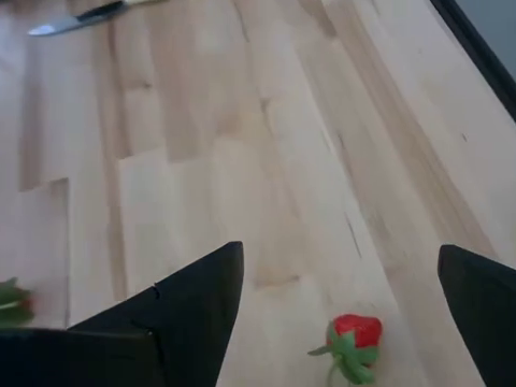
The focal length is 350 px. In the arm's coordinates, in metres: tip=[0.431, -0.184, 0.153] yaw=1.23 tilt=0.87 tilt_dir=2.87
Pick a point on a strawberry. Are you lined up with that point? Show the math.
Strawberry: pixel (350, 340)
Where the gripper would land if lowered vertically: (343, 321)
Gap right in the image ≈ 0.004 m
Gap up in the image ≈ -0.011 m
Image right, in the arm's axes = (cos(yaw), sin(yaw)) = (cos(1.23), sin(1.23)) = (0.334, 0.942)
Image up, in the arm's axes = (-sin(yaw), cos(yaw)) = (-0.942, 0.334)
Move = gap right * image right + gap up * image up = 0.004 * (0.334, 0.942) + (-0.011) * (-0.942, 0.334) = (0.012, 0.000) m
Target = tip + move = (0.431, -0.184) + (0.012, 0.000) = (0.443, -0.184) m
Length of the move = sqrt(0.012^2 + 0.000^2) = 0.012 m
Lined up (within 0.02 m)? 0.012 < 0.02, so yes
